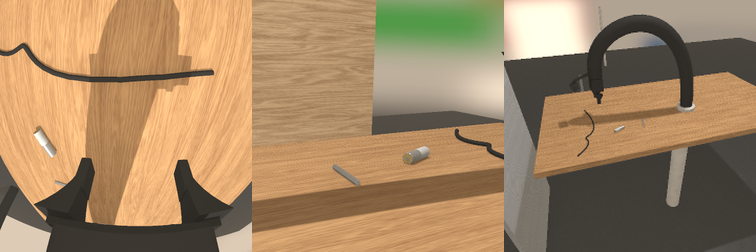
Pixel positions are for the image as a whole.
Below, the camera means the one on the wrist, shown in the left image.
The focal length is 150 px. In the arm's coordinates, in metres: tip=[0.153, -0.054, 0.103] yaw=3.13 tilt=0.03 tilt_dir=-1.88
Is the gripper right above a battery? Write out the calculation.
Battery: at (44, 142)
Going straight down, the gripper lands at: (134, 111)
Error right in the image ~ -0.141 m
Error up in the image ~ -0.049 m
Image right, in the arm's axes = (cos(yaw), sin(yaw)) = (cos(3.13), sin(3.13)) = (-1.000, 0.012)
Image up, in the arm's axes = (-sin(yaw), cos(yaw)) = (-0.012, -1.000)
Move = error right * image right + error up * image up = -0.141 * (-1.000, 0.012) + (-0.049) * (-0.012, -1.000) = (0.142, 0.047) m
New position = tip + move = (0.153, -0.054) + (0.142, 0.047) = (0.295, -0.007) m
Length of the move = sqrt(0.142**2 + 0.047**2) = 0.150 m
Lined up (within 0.02 m)? 0.150 >= 0.02, so no
